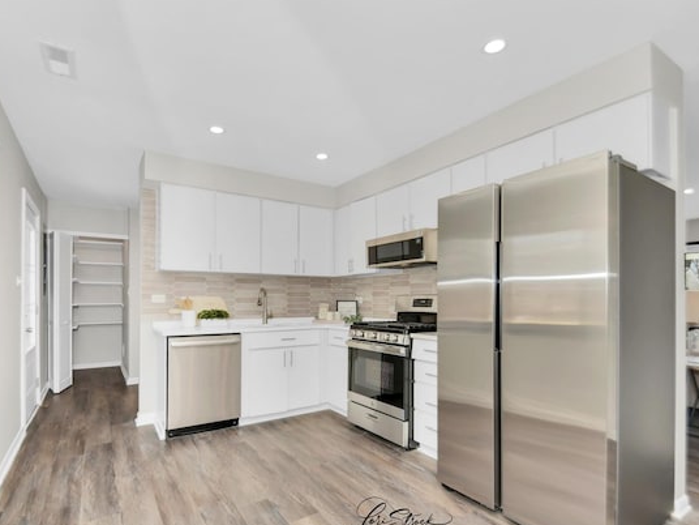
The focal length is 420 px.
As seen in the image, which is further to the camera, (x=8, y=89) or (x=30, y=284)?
(x=30, y=284)

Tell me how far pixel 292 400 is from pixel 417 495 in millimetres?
1855

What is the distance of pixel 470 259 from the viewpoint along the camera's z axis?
8.26 feet

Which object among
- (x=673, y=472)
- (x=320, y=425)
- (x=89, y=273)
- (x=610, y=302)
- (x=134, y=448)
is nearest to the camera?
(x=610, y=302)

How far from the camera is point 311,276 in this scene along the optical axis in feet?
16.1

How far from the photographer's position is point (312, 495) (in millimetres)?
2524

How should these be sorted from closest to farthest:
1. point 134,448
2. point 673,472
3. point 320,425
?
point 673,472 → point 134,448 → point 320,425

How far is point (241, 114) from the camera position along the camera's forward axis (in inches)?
122

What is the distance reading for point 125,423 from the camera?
390 centimetres

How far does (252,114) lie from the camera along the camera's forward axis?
3.11 meters

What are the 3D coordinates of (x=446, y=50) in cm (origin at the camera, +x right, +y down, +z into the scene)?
(53, -117, 232)

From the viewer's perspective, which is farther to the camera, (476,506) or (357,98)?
(357,98)

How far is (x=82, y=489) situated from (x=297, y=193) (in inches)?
131

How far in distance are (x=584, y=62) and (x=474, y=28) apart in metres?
0.78

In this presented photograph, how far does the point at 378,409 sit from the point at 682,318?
2.18m

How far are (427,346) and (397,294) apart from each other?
1.26m

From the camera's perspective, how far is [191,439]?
3465 millimetres

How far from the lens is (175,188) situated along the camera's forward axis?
3970mm

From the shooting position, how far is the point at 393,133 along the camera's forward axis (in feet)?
11.4

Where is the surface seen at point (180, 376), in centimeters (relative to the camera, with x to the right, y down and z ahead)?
(-145, 98, 352)

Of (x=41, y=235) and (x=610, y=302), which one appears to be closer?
(x=610, y=302)

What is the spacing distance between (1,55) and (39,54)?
8.4 inches

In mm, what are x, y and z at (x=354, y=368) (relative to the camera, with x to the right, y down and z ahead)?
(40, 989, 3846)
